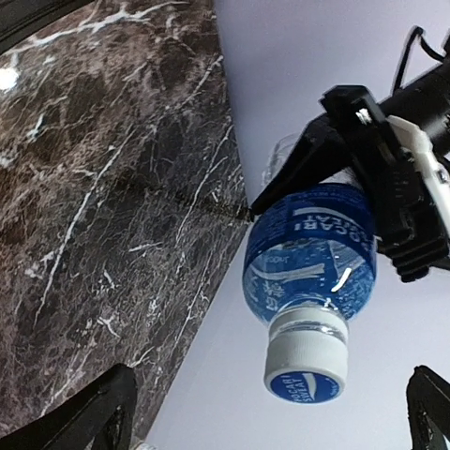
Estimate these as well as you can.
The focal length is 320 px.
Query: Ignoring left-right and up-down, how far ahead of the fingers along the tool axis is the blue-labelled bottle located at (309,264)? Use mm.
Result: approx. 44 millimeters
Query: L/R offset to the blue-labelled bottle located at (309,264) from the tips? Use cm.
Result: 1.5 centimeters to the right
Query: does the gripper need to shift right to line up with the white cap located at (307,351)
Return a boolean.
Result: true
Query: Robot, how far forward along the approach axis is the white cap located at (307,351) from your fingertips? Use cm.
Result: approx. 1.0 centimeters
